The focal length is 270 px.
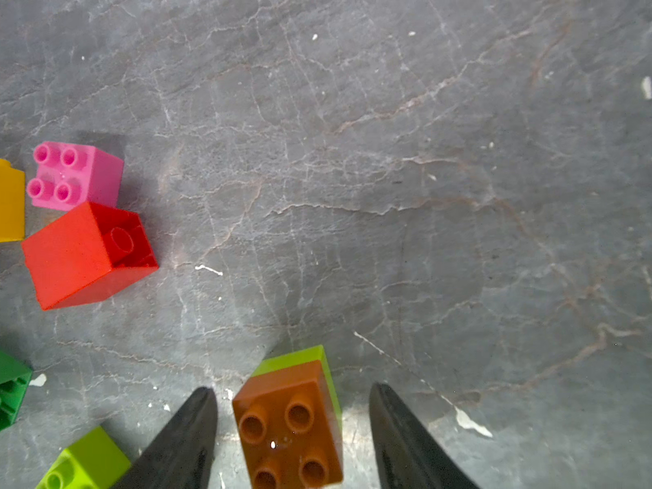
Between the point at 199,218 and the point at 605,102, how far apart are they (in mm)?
190

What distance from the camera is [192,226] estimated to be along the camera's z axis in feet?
0.45

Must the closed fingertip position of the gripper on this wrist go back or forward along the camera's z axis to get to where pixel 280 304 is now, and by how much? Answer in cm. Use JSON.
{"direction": "forward", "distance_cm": 3.7}

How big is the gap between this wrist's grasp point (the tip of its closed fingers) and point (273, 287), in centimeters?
5.1

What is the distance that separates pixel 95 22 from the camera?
5.73 inches

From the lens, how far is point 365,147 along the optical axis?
135mm

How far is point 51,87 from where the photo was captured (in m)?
0.14

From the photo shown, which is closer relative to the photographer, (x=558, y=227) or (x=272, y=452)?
(x=272, y=452)

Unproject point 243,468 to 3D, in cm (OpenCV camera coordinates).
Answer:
(-4.0, 10.0, 12.8)

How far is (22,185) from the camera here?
140 mm

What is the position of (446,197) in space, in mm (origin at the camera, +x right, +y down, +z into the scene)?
(54, -20, 132)

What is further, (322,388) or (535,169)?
(535,169)

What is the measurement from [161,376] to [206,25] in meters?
0.18

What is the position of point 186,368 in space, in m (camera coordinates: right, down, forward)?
(-0.071, 0.059, 0.132)

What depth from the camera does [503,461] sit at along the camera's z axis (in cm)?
12.5

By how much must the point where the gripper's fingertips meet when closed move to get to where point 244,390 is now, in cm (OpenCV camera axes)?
(-1.9, 0.0, 0.4)

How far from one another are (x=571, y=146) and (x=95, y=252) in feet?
0.68

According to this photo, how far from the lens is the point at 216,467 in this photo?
0.422 ft

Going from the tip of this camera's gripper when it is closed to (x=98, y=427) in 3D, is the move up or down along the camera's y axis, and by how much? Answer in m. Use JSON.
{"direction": "down", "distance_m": 0.040}

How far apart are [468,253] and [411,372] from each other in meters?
0.06

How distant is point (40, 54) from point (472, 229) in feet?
0.85

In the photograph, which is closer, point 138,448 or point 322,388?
point 322,388

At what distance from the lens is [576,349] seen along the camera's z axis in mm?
127

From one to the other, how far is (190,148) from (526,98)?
0.16 m

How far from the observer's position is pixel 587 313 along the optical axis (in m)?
0.13
